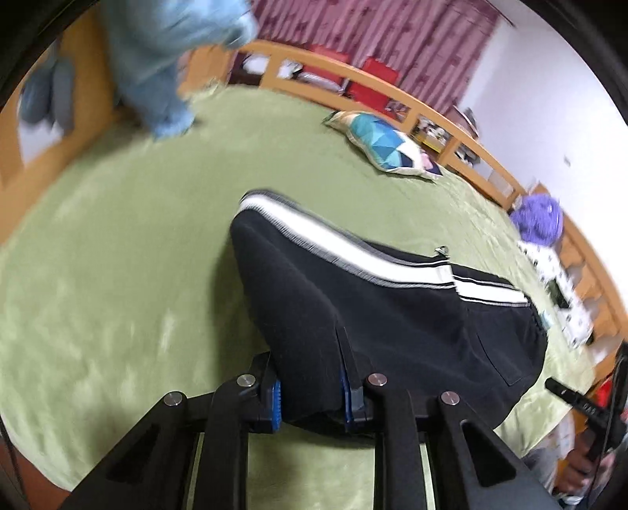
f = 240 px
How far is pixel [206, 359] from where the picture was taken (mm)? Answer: Roughly 171 millimetres
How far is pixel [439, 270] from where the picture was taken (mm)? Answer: Roughly 284 millimetres
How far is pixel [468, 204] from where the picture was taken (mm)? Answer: Roughly 837 millimetres
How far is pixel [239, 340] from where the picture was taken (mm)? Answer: Roughly 193 millimetres
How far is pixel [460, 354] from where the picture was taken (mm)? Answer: Roughly 243 millimetres
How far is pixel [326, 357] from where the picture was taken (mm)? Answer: Roughly 88 millimetres
